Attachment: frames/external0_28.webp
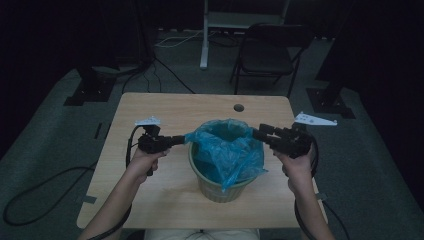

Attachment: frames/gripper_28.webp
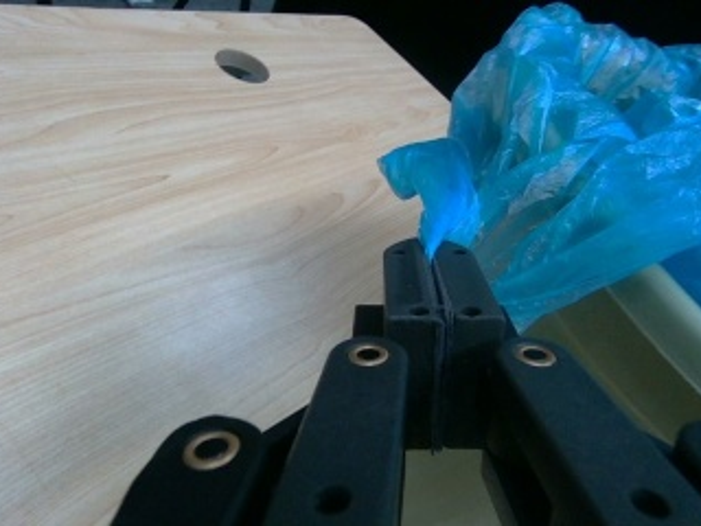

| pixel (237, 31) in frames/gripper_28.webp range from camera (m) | 0.48 |
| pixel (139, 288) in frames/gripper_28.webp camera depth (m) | 0.27 |
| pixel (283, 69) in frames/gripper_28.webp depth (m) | 0.47 |
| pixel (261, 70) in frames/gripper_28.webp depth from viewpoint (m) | 0.45 |
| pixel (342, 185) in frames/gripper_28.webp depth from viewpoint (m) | 0.40 |
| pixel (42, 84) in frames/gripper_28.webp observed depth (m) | 0.33 |
